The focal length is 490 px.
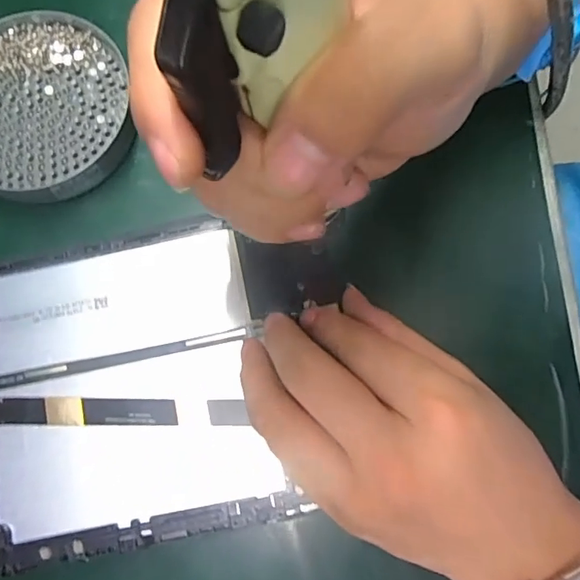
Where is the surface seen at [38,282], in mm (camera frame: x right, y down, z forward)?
(-132, -4, 250)

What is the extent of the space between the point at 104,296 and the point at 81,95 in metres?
0.131

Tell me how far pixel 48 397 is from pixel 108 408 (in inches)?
1.25

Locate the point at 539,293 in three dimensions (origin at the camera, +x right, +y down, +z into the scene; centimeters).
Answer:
(13.7, 0.2, 28.0)

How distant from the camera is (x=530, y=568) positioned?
190 millimetres

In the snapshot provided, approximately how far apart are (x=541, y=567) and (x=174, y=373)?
0.567 ft

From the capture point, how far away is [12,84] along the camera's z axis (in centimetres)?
29.1

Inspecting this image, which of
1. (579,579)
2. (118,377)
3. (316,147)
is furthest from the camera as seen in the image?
(118,377)

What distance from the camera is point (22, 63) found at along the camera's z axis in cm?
29.3

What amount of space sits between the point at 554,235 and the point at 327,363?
171 mm

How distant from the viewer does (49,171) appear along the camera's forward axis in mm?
279

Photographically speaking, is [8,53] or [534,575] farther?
[8,53]

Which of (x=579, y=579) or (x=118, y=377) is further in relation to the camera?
(x=118, y=377)

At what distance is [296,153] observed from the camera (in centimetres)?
12.2

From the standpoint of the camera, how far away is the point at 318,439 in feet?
0.605

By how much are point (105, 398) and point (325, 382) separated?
0.116 metres

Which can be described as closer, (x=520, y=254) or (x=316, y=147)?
(x=316, y=147)

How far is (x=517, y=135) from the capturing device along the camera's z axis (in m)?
0.298

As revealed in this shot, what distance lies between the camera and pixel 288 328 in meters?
0.217

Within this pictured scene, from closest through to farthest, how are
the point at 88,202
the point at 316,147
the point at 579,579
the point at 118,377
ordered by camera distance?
the point at 316,147
the point at 579,579
the point at 118,377
the point at 88,202

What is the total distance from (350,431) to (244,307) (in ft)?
0.299

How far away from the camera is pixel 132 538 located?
8.69 inches

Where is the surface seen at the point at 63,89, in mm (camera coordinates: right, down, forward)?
(-137, -121, 291)
